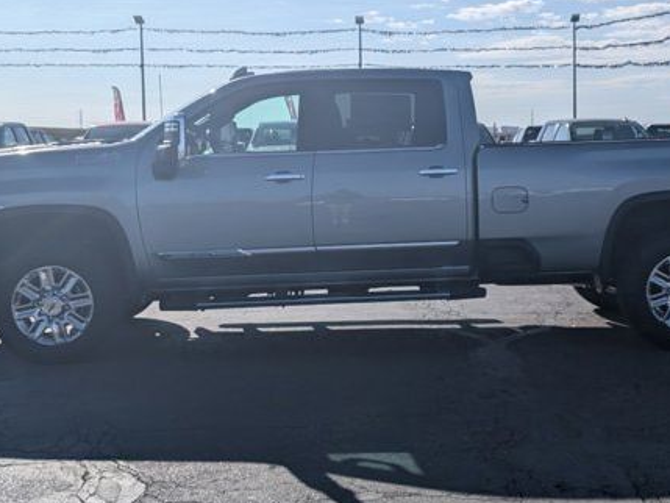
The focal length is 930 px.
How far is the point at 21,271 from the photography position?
22.2 ft

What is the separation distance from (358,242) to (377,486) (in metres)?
2.58

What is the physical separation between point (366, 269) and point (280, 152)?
41.6 inches

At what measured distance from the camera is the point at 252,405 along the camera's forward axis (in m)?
5.73

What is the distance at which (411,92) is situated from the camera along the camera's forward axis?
22.8 ft

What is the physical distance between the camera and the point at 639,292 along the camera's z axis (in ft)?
21.9

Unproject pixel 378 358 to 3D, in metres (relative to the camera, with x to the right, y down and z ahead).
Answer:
(0.32, 0.78, 6.79)

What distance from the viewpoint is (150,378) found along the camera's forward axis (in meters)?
6.40

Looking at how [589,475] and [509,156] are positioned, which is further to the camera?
[509,156]

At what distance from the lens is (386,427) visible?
522 cm

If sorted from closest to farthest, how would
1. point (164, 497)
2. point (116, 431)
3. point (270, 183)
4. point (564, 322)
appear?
point (164, 497), point (116, 431), point (270, 183), point (564, 322)

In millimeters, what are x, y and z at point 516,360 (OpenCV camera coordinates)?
(1298, 777, 6624)

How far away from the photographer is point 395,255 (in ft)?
22.1

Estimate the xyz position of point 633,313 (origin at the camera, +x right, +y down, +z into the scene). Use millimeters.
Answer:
(2181, 453, 6702)

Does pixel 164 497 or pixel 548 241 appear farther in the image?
pixel 548 241

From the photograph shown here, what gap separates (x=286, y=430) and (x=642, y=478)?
1933 mm

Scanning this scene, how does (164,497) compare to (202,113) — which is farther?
(202,113)

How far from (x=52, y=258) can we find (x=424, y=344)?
282 cm

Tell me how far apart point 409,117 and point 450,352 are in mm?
1777

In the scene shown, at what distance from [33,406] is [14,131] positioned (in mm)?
14039

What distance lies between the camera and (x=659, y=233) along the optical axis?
270 inches

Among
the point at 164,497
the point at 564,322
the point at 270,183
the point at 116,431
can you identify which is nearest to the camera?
the point at 164,497

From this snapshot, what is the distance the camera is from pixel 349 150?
679 cm
